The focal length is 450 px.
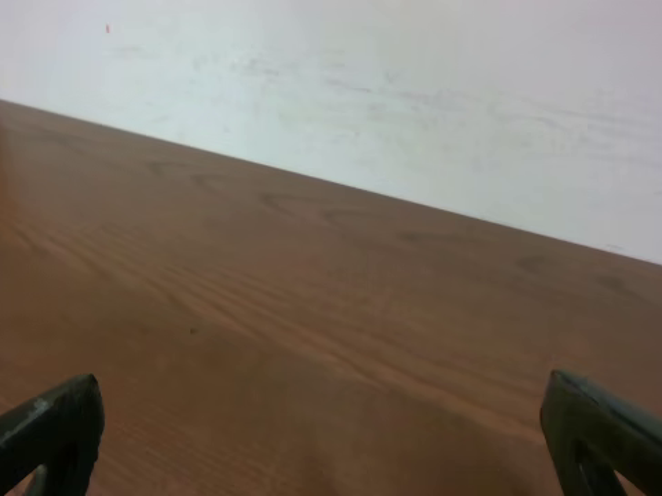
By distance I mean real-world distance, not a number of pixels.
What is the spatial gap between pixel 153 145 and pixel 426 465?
64.5 centimetres

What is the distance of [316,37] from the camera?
0.585 m

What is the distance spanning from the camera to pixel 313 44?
0.591 m

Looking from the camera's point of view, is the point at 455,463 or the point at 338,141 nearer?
the point at 455,463

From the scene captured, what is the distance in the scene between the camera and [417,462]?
0.923ft

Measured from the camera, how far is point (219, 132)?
0.708m

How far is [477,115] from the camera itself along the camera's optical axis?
0.549 m

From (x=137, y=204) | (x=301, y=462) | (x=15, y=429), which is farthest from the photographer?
(x=137, y=204)

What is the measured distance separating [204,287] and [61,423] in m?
0.341

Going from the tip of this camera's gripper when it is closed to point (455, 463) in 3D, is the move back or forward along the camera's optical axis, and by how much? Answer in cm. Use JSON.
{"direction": "forward", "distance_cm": 18.9}

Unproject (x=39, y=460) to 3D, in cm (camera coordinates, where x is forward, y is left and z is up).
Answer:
(7.3, 4.9, -3.6)

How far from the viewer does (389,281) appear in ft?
1.491

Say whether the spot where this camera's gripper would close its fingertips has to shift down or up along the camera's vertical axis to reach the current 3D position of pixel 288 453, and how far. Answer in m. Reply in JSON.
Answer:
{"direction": "down", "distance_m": 0.094}

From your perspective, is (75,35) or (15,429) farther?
(75,35)

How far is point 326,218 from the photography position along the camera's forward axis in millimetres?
560

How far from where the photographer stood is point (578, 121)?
0.513 meters

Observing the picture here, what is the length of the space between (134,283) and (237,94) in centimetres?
37.1

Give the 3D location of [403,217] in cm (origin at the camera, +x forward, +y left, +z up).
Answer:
(58.7, -9.4, 4.1)

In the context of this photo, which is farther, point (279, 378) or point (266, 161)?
point (266, 161)

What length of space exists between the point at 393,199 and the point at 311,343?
0.329 meters

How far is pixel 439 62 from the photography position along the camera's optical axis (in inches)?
21.30

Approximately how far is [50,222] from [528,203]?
569 mm

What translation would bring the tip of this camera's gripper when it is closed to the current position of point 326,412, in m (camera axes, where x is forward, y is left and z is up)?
(0.212, 0.001, -0.079)

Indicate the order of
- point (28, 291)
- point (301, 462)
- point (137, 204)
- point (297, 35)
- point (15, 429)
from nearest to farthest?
point (15, 429) → point (301, 462) → point (28, 291) → point (137, 204) → point (297, 35)

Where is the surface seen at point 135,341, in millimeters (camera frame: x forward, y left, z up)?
(345, 152, -73)

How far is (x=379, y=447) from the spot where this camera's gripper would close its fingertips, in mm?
217

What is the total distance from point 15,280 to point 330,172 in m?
0.414
